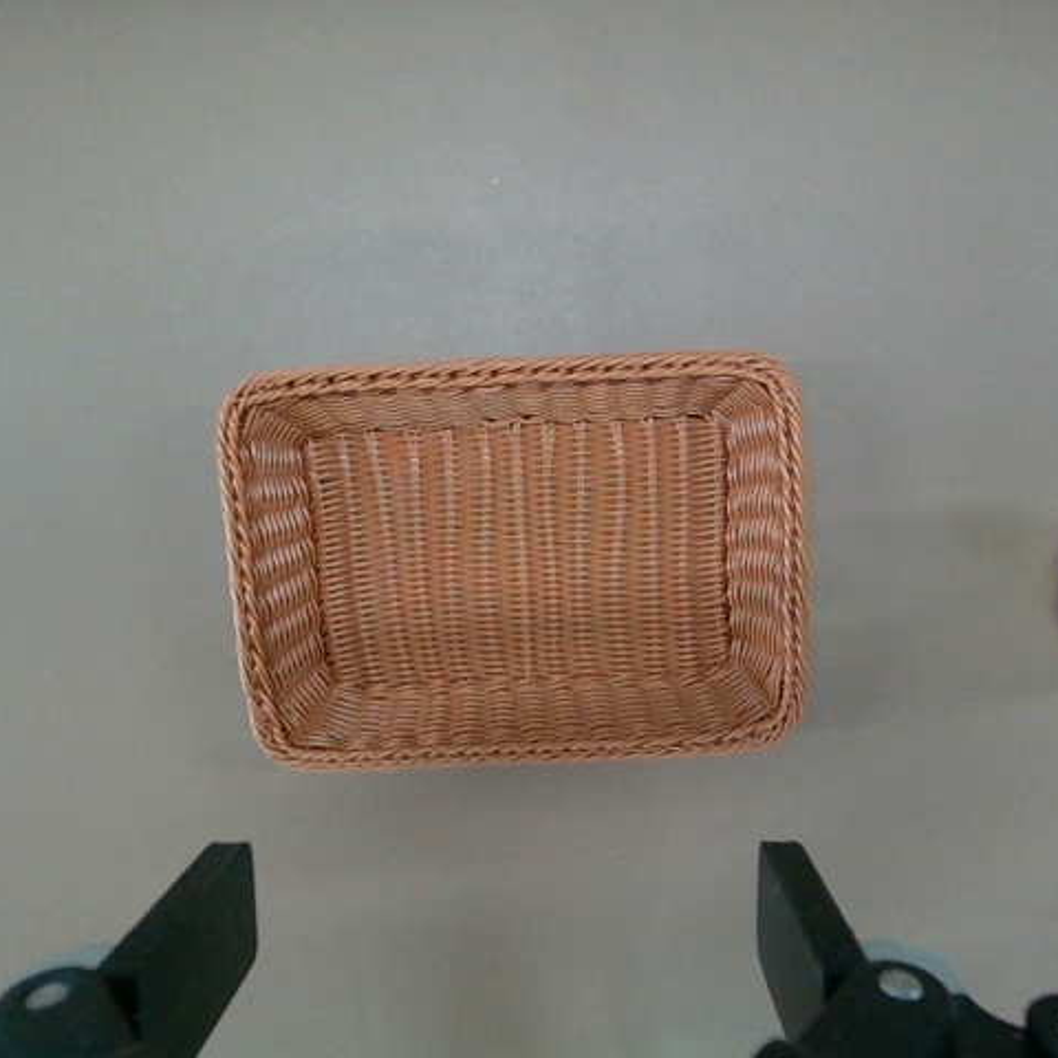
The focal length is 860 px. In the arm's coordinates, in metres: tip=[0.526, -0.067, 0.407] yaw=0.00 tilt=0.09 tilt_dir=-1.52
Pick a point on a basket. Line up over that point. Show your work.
Basket: pixel (514, 560)
Going straight down, the gripper lands at: (543, 526)
Gap right in the picture ≈ -0.020 m
Gap up in the picture ≈ -0.023 m
Picture right, in the arm's axes = (cos(yaw), sin(yaw)) = (cos(0.00), sin(0.00)) = (1.000, 0.000)
Picture up, in the arm's axes = (-sin(yaw), cos(yaw)) = (0.000, 1.000)
Move = gap right × picture right + gap up × picture up = -0.020 × (1.000, 0.000) + (-0.023) × (0.000, 1.000) = (-0.020, -0.023) m
New position = tip + move = (0.526, -0.067) + (-0.020, -0.023) = (0.506, -0.090) m
Distance to move = √((-0.020)² + (-0.023)²) = 0.030 m
Lined up before the move (within 0.02 m)? 0.030 ≥ 0.02, so no
